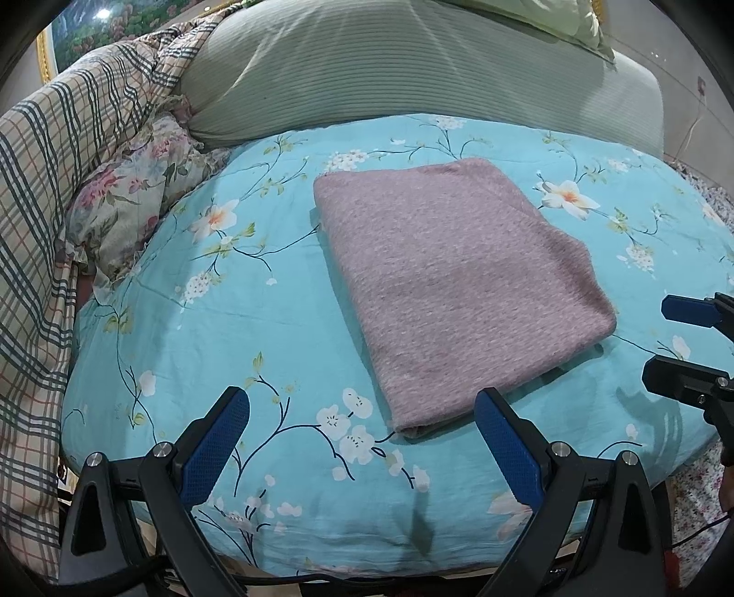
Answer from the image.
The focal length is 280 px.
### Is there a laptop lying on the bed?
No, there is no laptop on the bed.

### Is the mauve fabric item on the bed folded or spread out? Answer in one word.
Folded

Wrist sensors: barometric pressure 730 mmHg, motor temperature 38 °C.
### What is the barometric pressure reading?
The barometric pressure reading is 730 mmHg.

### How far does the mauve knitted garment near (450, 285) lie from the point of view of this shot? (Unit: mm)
212 millimetres

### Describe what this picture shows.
A folded mauve piece of fabric lies on a bed with a turquoise floral sheet, with a long striped cushion behind it, a plaid cloth on the left and black gripper jaws with blue pads in the foreground.

